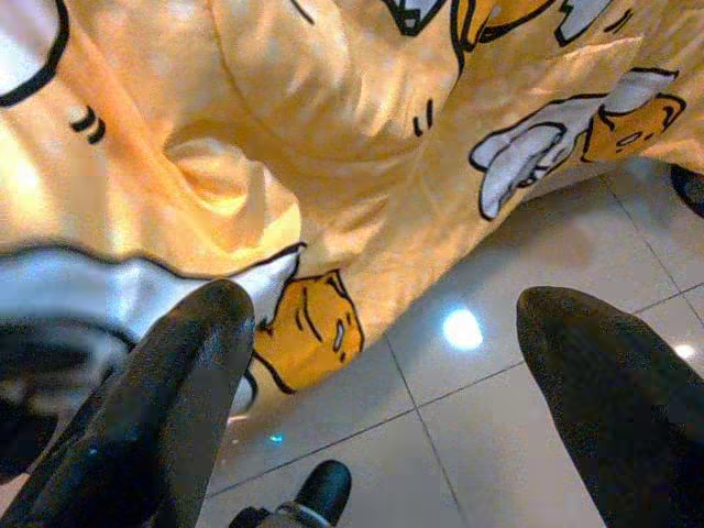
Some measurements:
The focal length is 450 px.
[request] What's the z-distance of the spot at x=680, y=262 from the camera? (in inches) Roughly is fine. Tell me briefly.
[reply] The distance from the camera to the spot at x=680, y=262 is 32 in.
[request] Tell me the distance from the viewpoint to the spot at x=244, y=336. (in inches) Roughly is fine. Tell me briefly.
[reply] The spot at x=244, y=336 sits 4 in from the camera.
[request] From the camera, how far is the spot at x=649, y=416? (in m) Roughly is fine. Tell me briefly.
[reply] The distance from the camera to the spot at x=649, y=416 is 0.06 m.
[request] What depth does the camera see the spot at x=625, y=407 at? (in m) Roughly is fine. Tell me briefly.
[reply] The spot at x=625, y=407 lies at roughly 0.07 m from the camera.
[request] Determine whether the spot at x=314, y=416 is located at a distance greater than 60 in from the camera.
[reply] no
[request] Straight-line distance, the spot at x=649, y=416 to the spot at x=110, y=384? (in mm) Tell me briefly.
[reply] The spot at x=649, y=416 and the spot at x=110, y=384 sit about 79 mm from each other.
